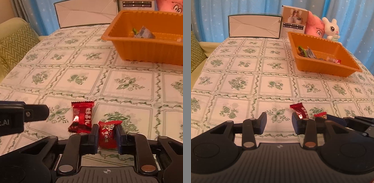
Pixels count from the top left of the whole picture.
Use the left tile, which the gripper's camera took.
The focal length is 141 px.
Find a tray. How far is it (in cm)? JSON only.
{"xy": [164, 56], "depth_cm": 25.5}
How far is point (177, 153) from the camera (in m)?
0.072
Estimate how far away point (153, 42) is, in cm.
22.1
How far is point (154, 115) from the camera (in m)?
0.189
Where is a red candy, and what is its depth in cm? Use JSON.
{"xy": [108, 133], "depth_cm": 12.4}
